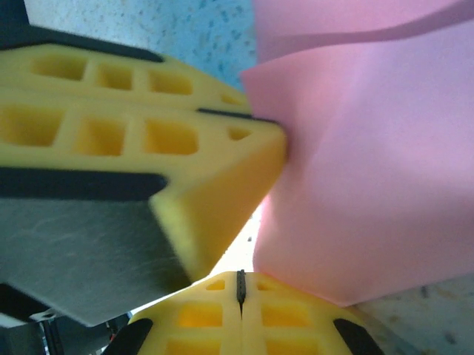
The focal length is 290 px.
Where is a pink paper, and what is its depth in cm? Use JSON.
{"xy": [367, 220], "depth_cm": 6.4}
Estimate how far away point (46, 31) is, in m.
0.07
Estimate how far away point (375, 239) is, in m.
0.06
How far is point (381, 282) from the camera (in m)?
0.07
